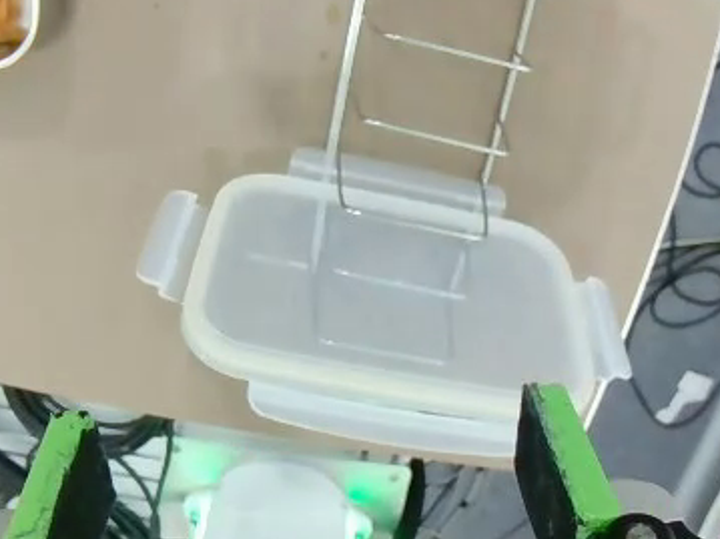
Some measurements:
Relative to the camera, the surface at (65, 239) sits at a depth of forty-three centimetres.
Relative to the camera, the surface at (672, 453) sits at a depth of one hundred sixty-seven centimetres.
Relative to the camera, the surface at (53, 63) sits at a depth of thirty-nine centimetres.
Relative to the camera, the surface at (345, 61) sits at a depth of thirty-nine centimetres.
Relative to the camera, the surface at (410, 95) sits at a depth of forty centimetres.
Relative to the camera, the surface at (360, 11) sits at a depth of thirty-eight centimetres.
